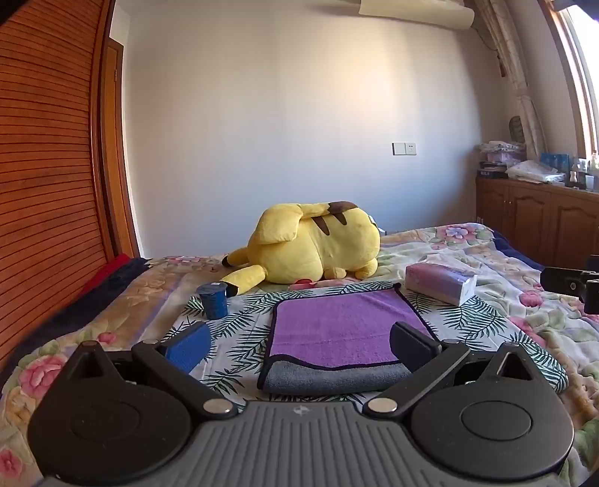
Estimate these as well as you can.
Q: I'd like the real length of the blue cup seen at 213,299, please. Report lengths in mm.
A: 79mm
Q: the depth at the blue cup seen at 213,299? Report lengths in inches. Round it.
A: 22in
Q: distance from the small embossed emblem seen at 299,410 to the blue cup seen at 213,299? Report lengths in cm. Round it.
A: 53cm
